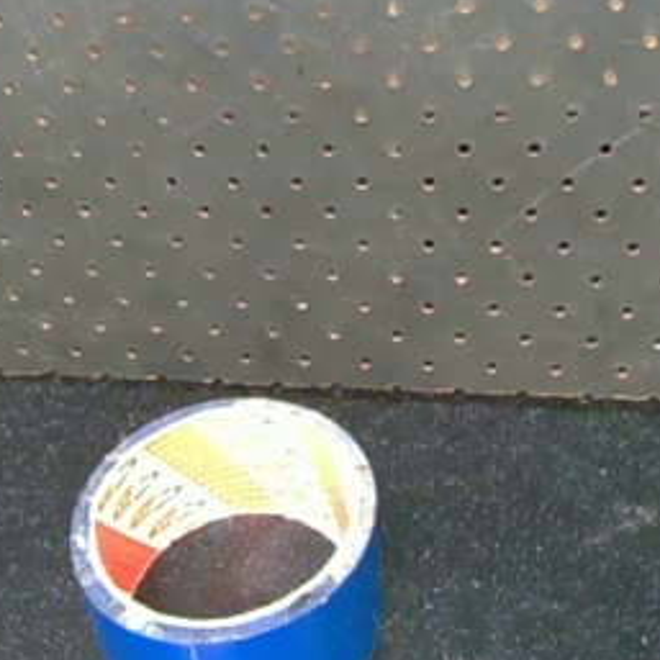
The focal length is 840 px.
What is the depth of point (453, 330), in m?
0.339
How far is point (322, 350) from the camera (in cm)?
35.2
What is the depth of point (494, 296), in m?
0.331
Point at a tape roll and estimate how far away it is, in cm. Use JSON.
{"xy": [224, 512], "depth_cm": 29.0}
